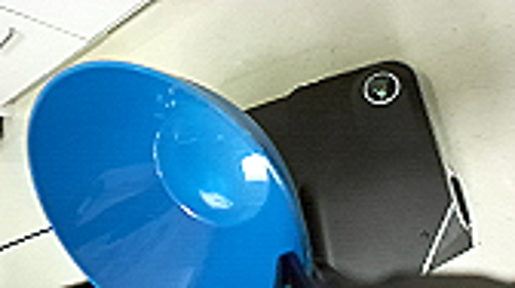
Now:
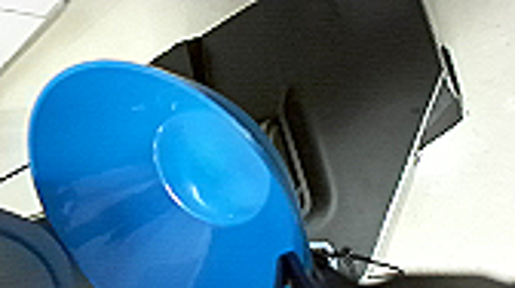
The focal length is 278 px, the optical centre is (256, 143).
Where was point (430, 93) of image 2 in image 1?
[439, 222]
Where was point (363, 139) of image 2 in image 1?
[371, 254]
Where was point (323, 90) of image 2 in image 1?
[335, 196]
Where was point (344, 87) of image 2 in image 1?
[356, 198]
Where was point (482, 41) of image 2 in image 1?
[491, 165]
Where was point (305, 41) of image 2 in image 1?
[322, 147]
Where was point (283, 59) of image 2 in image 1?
[300, 160]
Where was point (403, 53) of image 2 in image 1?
[414, 178]
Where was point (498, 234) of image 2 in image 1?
out of view
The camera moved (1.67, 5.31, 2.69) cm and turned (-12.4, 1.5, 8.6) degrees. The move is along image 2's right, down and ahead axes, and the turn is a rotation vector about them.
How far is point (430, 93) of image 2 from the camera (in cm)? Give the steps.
Match in image 1: (439, 222)
Lens distortion: small
Without the rotation = (439, 222) rotated by (12.4, -1.5, -8.6) degrees = (429, 133)
Shift in y = 133 - 93 = 40 px
Pixels from centre = 133 - 143 = -10 px
Depth = (focal length · move down - pixels from centre · move ahead) / shift = (278 · 5.31 - (-10) · 2.69) / 40 = (1476.18 - (-26.9)) / 40 = 1503.08 / 40 = 37.6 cm
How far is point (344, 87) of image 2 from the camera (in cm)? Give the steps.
Match in image 1: (356, 198)
Lens distortion: small
Without the rotation = (356, 198) rotated by (12.4, -1.5, -8.6) degrees = (349, 123)
Shift in y = 123 - 87 = 36 px
Pixels from centre = 123 - 143 = -20 px
Depth = (focal length · move down - pixels from centre · move ahead) / shift = (278 · 5.31 - (-20) · 2.69) / 36 = (1476.18 - (-53.8)) / 36 = 1529.98 / 36 = 42.5 cm
